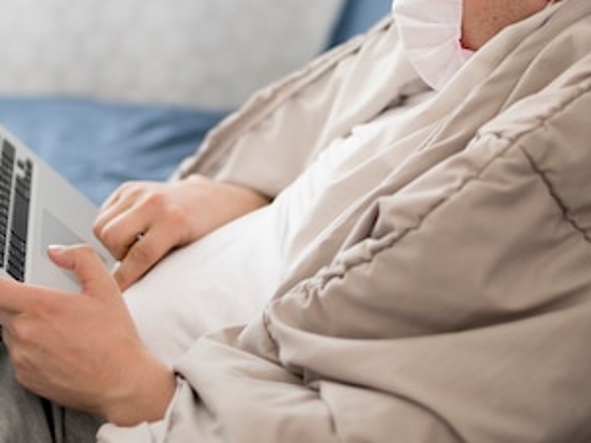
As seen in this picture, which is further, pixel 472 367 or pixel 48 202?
pixel 48 202

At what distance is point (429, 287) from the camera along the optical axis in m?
1.01

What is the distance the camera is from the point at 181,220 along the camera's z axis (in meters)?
1.41

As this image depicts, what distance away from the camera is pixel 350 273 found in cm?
103

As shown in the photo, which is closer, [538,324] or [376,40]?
[538,324]

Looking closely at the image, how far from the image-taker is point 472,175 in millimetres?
1003

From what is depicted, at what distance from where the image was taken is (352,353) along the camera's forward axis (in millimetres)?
1007

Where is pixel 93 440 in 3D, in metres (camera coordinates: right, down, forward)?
(-0.18, 0.19, 1.15)

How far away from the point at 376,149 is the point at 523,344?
1.16 feet

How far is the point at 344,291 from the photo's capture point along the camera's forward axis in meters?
1.03

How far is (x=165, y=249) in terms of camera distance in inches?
54.6

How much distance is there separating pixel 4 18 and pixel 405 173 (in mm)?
1417

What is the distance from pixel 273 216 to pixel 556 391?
0.47 metres

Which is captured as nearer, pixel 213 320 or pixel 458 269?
pixel 458 269

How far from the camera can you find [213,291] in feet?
4.18

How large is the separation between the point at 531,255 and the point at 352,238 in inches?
6.0

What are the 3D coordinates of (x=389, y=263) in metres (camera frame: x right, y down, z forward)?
(0.07, 0.03, 1.01)

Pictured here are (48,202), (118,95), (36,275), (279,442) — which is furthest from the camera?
(118,95)

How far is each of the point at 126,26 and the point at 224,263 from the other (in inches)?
46.4

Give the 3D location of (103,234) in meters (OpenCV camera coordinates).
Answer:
(-0.21, 0.01, 1.41)

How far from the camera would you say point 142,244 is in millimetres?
1378

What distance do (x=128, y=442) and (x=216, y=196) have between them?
0.51m

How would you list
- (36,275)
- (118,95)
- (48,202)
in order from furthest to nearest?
(118,95) > (48,202) > (36,275)
